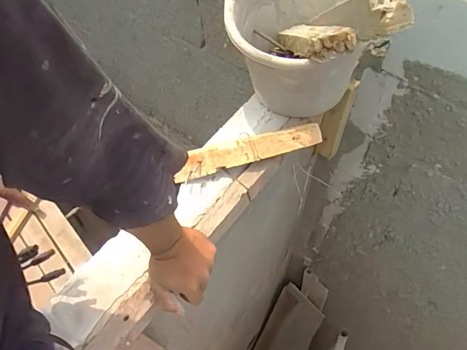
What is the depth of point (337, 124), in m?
0.979
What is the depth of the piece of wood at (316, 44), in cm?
59.1
